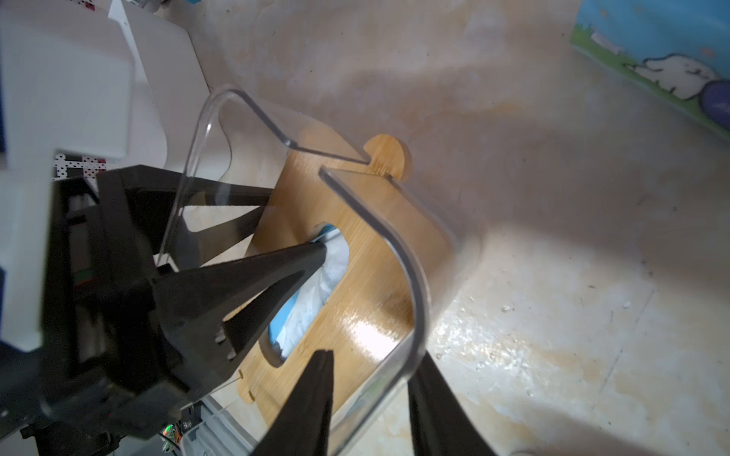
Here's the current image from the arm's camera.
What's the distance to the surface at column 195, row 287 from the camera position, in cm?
Around 9.9 centimeters.

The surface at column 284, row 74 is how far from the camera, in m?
Looks like 0.228 meters.

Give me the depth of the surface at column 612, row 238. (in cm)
Roughly 12.7 centimeters.

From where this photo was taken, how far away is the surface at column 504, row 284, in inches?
Looks like 6.1 inches.

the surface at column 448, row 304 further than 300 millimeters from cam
no

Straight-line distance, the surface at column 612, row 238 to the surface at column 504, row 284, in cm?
Approximately 5.5 centimeters.

